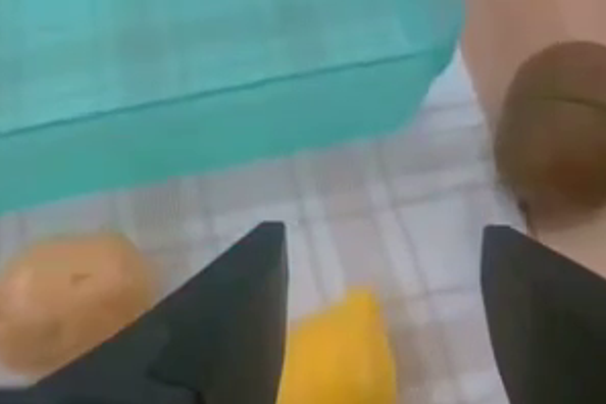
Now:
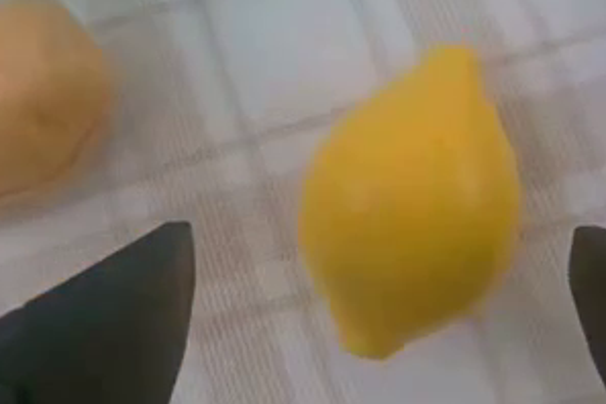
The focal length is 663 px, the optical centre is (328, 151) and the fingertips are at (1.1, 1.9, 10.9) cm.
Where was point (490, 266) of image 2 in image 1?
out of view
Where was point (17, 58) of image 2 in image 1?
[104, 270]
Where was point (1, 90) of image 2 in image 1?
[91, 289]
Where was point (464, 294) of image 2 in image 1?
out of view
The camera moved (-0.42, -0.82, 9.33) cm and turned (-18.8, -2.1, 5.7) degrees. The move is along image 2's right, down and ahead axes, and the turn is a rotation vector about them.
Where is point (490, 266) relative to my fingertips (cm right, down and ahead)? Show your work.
Match in image 1: out of view, so can't triangulate
Estimated depth ≈ 12.1 cm
Right of the camera = (x − centre x) × depth ÷ focal length = (490 − 328) × 12.1 ÷ 663 = 3.0 cm
Down from the camera = (y − centre y) × depth ÷ focal length = (266 − 151) × 12.1 ÷ 663 = 2.1 cm
Offset = (right, down, depth) − fingertips = (3.0, 2.1, 12.1) − (1.1, 1.9, 10.9) = (1.9, 0.2, 1.2) cm
Between the fingers? maybe
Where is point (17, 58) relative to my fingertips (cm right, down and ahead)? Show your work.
Match in image 1: (104, 270)
Lens distortion: small
Corrected for the turn = (104, 270) rotated by (18.8, 2.1, -5.7) degrees = (135, 71)
Shift in x = 135 − 17 = 118 px
Pixels from centre = 135 − 328 = -193 px
Depth = (focal length × move right − pixels from centre × move ahead) ÷ shift = (663 × (-0.42) − (-193) × 9.33) ÷ 118 = (-278.46 − (-1800.69)) ÷ 118 = 1522.23 ÷ 118 = 12.9 cm
Right of the camera = (x − centre x) × depth ÷ focal length = (17 − 328) × 12.9 ÷ 663 = -6.1 cm
Down from the camera = (y − centre y) × depth ÷ focal length = (58 − 151) × 12.9 ÷ 663 = -1.8 cm
Offset = (right, down, depth) − fingertips = (-6.1, -1.8, 12.9) − (1.1, 1.9, 10.9) = (-7.2, -3.7, 2.0) cm
Between the fingers? no
